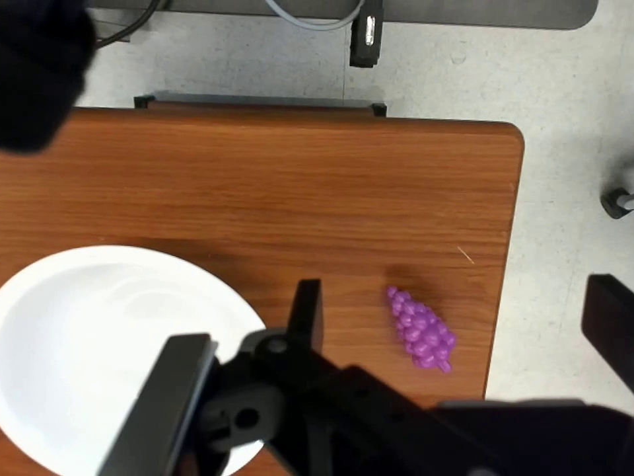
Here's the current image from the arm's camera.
The width of the purple toy is 3.6 cm.
In camera coordinates, the white dish has a depth of 38.4 cm.
Judging from the image, the purple toy is about 8.3 cm long.
Measured in 3D, the distance from the purple toy at column 425, row 334 to the white dish at column 82, row 318 is 27.3 cm.
The purple toy sits 38.6 cm from the camera.
